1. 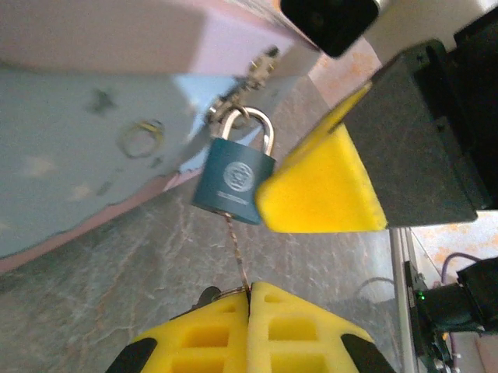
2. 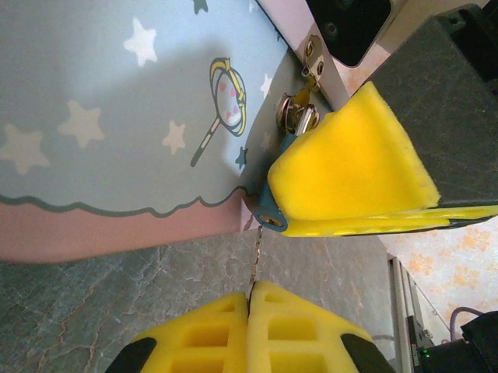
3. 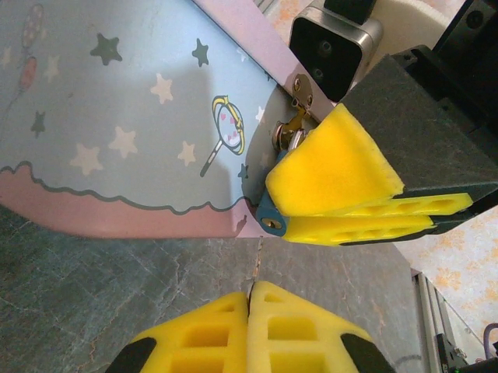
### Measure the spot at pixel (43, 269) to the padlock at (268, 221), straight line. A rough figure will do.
~12 cm.

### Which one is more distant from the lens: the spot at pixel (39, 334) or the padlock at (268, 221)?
The spot at pixel (39, 334).

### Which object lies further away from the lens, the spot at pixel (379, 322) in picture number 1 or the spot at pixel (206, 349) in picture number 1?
The spot at pixel (379, 322) in picture number 1.

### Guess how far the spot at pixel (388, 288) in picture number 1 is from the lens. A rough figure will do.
~41 cm.

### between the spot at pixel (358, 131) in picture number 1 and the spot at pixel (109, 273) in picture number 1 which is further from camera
The spot at pixel (109, 273) in picture number 1.

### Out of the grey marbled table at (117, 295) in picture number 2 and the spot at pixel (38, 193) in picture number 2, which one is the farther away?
The grey marbled table at (117, 295) in picture number 2.

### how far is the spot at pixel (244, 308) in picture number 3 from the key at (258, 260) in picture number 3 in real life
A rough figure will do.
~21 cm.

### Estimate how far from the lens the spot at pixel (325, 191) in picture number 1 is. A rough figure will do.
~9 cm.

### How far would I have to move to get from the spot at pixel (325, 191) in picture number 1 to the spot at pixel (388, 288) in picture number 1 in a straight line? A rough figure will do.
~39 cm.

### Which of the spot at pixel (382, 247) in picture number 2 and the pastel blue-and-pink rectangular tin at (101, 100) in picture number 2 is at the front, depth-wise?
The pastel blue-and-pink rectangular tin at (101, 100) in picture number 2.

